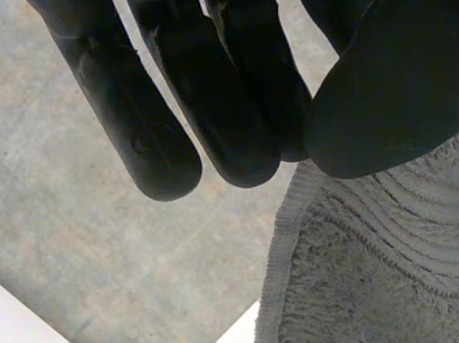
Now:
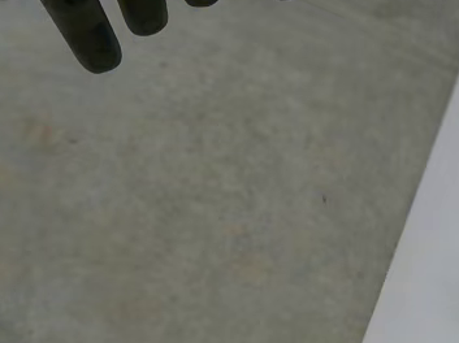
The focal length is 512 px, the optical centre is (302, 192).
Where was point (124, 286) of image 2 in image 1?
[98, 151]
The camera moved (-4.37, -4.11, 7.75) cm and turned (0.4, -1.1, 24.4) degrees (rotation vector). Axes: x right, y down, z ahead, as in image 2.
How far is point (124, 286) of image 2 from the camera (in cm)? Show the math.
Match in image 1: (98, 151)
Lens distortion: small
Corrected for the turn = (98, 151) rotated by (-0.4, 1.1, -24.4) degrees = (111, 240)
Disparity in y = 240 - 286 = -46 px
Pixels from centre = 240 - 192 = 48 px
Depth = (focal length · move down - pixels from centre · move ahead) / disparity = (512 · (-4.11) - 48 · 7.75) / (-46) = (-2104.32 - 372) / (-46) = -2476.32 / (-46) = 53.8 cm
